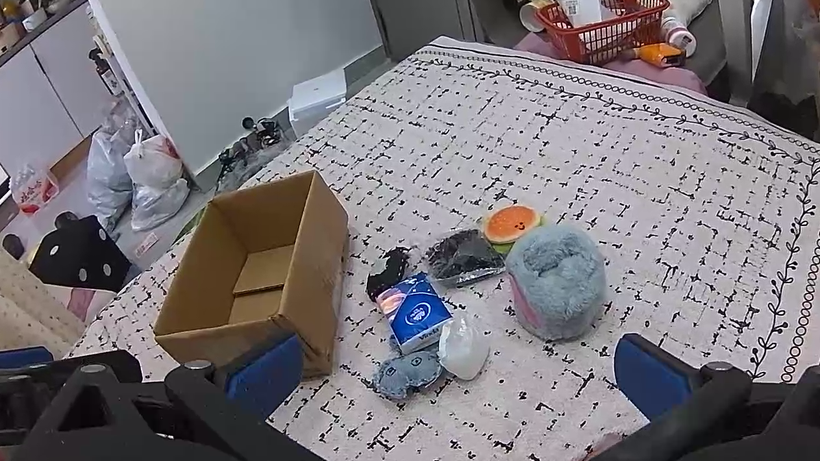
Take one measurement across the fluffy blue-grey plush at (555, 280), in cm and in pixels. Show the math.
Physical size: about 7.6 cm
Edges: (511, 291), (606, 268)
Size in pixels = sqrt((606 - 511)^2 + (291 - 268)^2) = 98 px
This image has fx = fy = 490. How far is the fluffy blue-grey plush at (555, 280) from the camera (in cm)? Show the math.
Depth = focal length * physical size / size in pixels = 490 * 7.6 / 98 = 38.0 cm
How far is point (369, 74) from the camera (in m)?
1.782
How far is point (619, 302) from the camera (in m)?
0.393
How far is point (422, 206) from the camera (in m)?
0.548
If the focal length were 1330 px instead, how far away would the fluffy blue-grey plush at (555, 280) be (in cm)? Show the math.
Depth = focal length * physical size / size in pixels = 1330 * 7.6 / 98 = 103.1 cm
